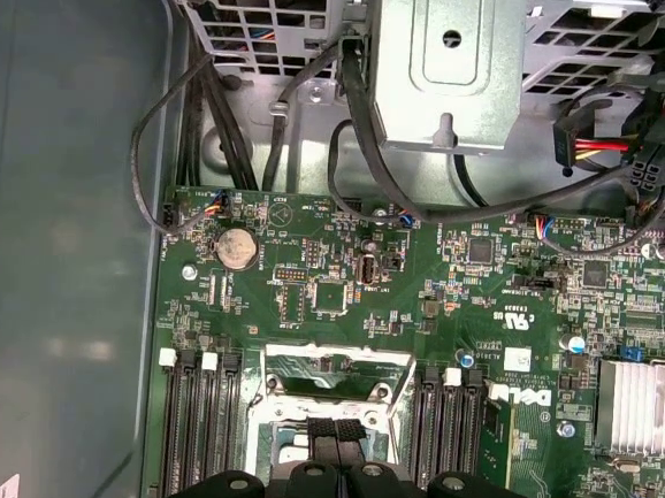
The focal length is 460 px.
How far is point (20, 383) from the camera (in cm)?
12.8
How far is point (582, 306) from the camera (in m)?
0.227
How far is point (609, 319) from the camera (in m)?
0.226
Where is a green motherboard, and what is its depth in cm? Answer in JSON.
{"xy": [464, 339], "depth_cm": 22.9}
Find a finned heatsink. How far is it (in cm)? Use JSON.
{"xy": [633, 387], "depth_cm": 21.6}
